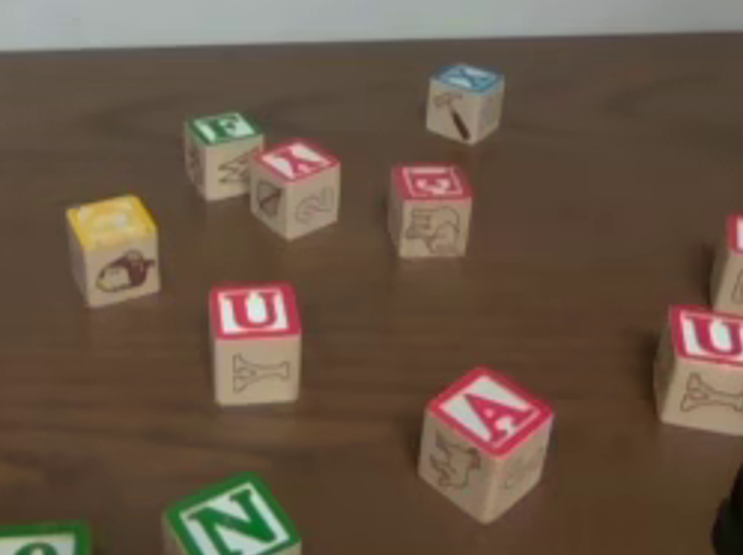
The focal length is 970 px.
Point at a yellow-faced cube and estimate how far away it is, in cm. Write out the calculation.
Pixel: (114, 234)
Opposite edges: (103, 200), (125, 299)
Size in pixels = √((125 - 103)² + (299 - 200)²) = 101 px
Physical size ≈ 4.2 cm
Depth = focal length × physical size / size in pixels = 970 × 4.2 / 101 = 40.3 cm
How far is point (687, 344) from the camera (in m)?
0.333
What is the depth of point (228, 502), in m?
0.273
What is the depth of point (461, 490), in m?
0.307
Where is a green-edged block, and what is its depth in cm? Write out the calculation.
Pixel: (234, 529)
Opposite edges: (187, 548), (275, 504)
Size in pixels = √((275 - 187)² + (548 - 504)²) = 98 px
Physical size ≈ 2.7 cm
Depth = focal length × physical size / size in pixels = 970 × 2.7 / 98 = 26.7 cm
